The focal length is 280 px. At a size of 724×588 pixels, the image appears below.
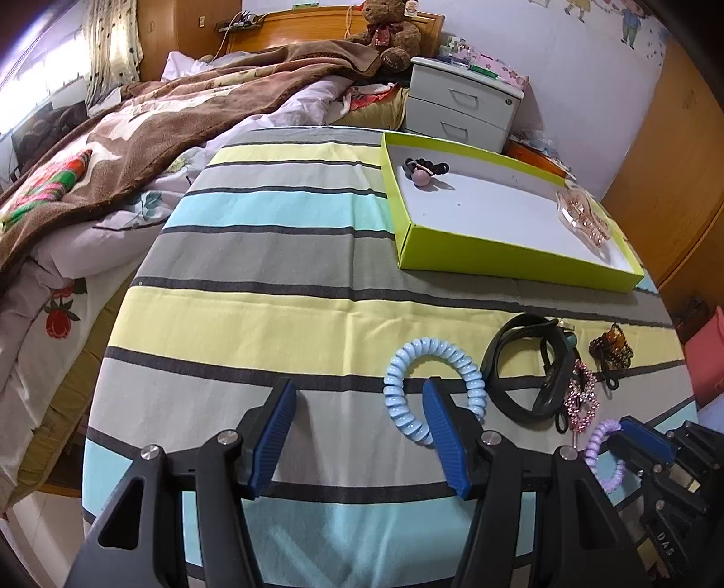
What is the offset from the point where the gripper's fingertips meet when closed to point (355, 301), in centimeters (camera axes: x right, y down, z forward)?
(-0.1, -4.0, 2.3)

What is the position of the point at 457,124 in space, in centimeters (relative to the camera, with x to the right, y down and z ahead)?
(35.3, -66.7, 78.2)

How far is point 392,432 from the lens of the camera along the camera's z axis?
4.61 inches

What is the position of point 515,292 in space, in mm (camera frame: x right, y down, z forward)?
(109, -13, 171)

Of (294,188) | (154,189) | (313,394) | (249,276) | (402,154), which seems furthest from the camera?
(154,189)

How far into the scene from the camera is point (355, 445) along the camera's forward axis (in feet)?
0.368

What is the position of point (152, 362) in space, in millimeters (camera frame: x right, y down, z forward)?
(-112, 27, 119)

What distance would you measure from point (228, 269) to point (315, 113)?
21.39 inches

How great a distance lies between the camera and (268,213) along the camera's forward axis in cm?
18.9

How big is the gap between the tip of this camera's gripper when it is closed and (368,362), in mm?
12

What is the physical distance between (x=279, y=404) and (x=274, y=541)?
6.4 cm

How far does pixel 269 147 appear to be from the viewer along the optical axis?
25.4cm

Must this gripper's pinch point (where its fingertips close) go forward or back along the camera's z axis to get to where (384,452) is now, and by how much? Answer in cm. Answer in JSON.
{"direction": "back", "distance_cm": 1.9}

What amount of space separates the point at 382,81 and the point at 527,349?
1.128 m

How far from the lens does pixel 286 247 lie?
17.1cm

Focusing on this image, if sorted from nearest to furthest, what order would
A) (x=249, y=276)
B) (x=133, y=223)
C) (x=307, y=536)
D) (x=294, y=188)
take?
(x=307, y=536)
(x=249, y=276)
(x=294, y=188)
(x=133, y=223)

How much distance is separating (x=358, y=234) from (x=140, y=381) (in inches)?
6.44

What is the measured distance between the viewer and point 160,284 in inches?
5.73

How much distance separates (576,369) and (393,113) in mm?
1000

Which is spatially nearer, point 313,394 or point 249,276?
point 313,394

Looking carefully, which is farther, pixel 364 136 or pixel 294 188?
pixel 364 136

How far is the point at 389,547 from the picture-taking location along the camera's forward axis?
86mm

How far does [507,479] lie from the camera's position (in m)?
0.057

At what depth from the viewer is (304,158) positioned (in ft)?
0.788

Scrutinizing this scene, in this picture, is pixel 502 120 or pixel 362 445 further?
pixel 502 120

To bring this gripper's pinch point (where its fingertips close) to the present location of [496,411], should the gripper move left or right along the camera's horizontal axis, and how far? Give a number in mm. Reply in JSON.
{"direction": "right", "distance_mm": 72}

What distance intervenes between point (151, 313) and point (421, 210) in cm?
20.3
